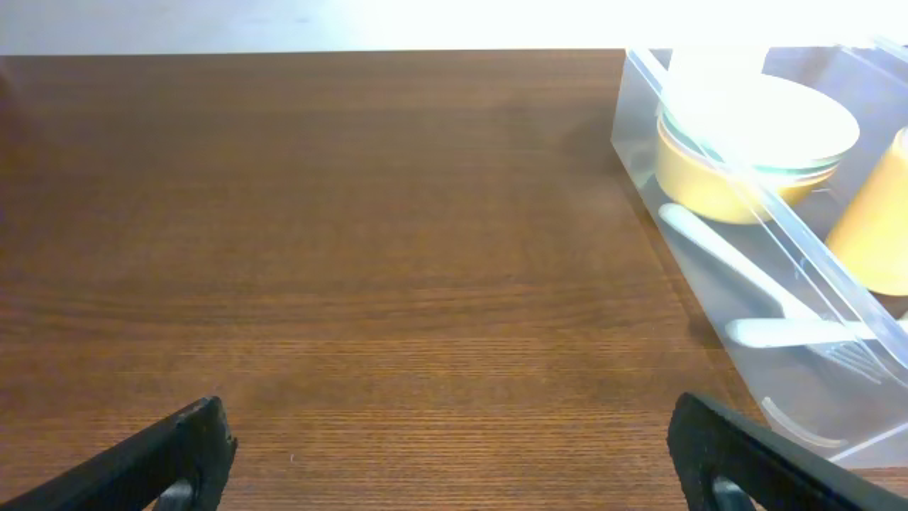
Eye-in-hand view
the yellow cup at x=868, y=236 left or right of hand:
right
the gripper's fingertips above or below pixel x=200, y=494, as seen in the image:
above
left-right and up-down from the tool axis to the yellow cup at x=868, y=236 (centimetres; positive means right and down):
(25, 4)
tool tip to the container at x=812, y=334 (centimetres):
19
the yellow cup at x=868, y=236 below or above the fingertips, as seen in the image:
above
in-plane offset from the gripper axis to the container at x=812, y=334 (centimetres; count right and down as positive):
(15, 4)
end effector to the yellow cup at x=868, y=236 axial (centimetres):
18
